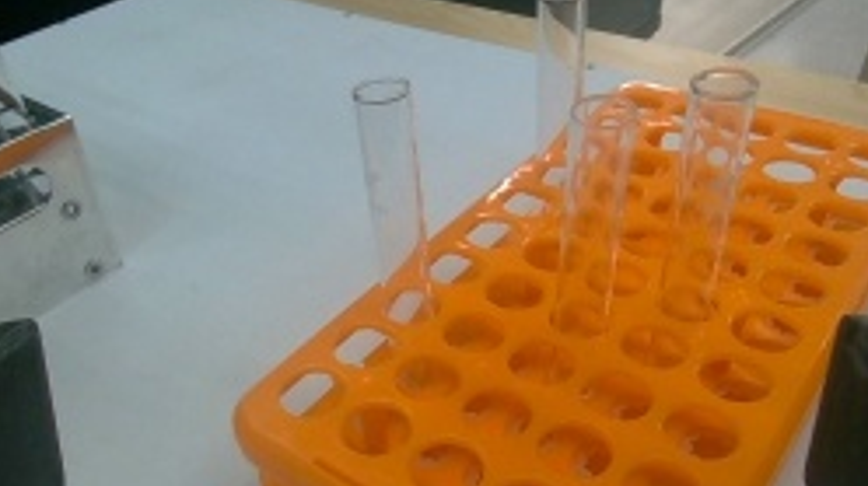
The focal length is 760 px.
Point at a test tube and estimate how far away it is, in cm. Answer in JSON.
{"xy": [726, 85], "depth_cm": 17.8}
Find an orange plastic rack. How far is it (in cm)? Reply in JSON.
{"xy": [533, 463], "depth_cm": 18.5}
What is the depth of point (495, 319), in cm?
22.4
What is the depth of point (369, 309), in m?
0.233
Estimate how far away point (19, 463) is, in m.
0.075
